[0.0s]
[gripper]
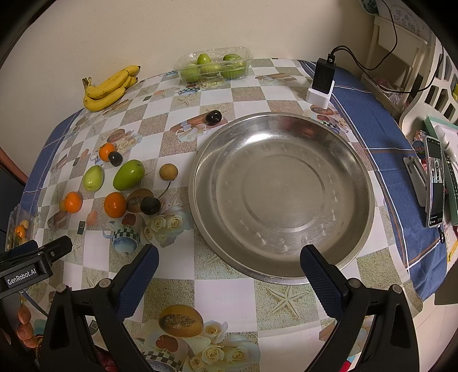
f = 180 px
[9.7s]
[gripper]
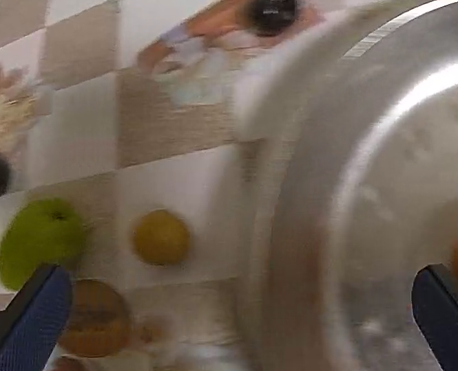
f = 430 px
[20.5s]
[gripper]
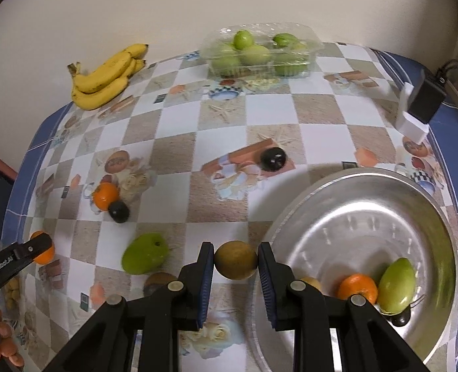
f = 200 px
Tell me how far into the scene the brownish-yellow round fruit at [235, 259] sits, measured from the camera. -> around 110 mm
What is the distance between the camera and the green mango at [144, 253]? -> around 173 mm
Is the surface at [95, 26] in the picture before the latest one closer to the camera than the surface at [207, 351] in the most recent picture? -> nope
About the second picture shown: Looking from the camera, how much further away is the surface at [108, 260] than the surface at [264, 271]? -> around 55 mm
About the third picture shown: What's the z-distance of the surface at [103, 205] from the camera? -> around 220 mm
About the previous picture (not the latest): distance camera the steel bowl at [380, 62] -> around 162 mm
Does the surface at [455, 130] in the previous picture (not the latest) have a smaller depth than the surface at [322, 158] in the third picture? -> yep
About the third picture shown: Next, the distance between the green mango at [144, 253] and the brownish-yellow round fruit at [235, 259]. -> around 108 mm
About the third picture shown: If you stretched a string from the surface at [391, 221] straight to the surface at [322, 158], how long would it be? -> around 107 mm
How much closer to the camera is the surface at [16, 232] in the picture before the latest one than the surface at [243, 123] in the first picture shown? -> 56 mm
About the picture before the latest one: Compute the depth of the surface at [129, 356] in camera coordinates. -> around 184 mm
